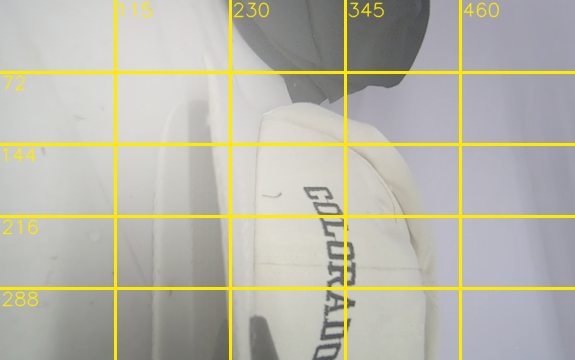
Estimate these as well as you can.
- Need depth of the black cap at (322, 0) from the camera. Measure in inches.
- Looks like 8.6 inches.
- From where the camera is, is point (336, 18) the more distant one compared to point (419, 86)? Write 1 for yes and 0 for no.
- 0
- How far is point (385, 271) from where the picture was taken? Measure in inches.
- Close to 6.3 inches.
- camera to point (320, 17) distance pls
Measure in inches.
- Estimated at 8.8 inches.
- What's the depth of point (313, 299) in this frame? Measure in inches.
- Somewhere near 5.6 inches.
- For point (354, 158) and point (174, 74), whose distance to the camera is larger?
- Point (354, 158) is further away.
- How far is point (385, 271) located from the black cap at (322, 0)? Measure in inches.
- Somewhere around 7.2 inches.
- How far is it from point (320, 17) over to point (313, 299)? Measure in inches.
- Straight line: 7.5 inches.
